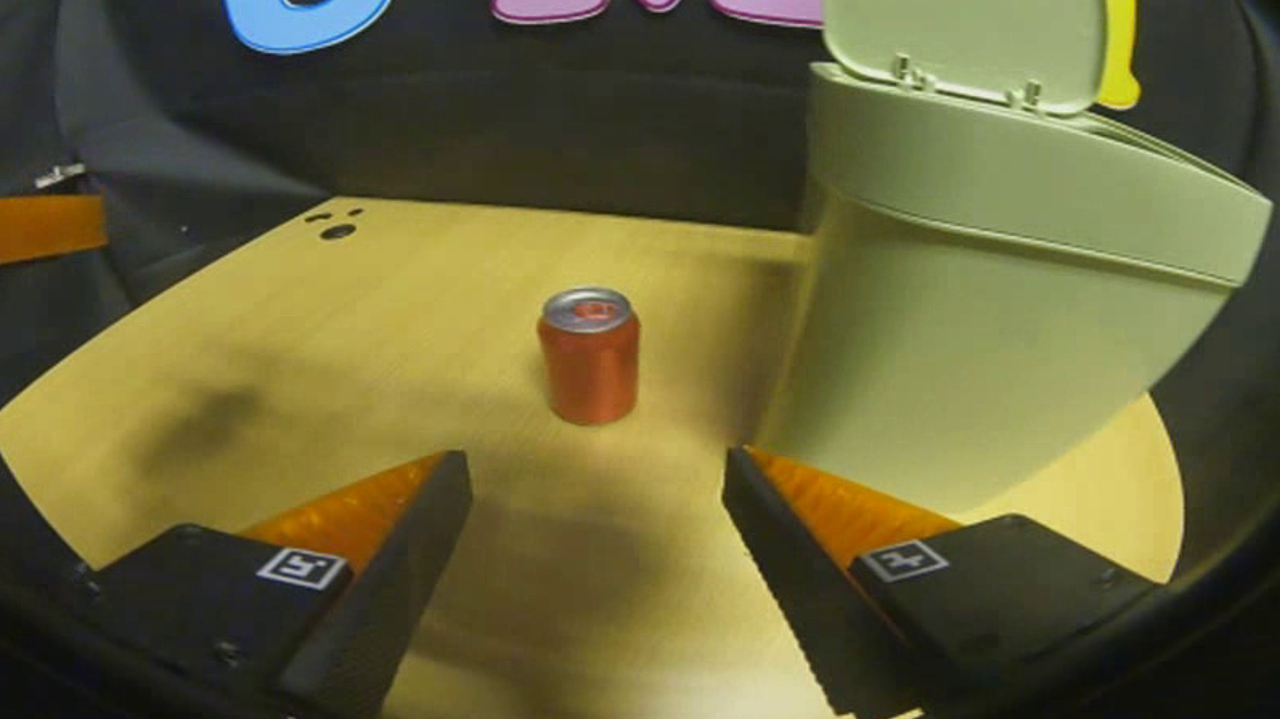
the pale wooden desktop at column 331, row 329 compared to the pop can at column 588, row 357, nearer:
pop can
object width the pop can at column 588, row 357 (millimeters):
61
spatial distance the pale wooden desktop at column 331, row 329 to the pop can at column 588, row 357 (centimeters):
30.6
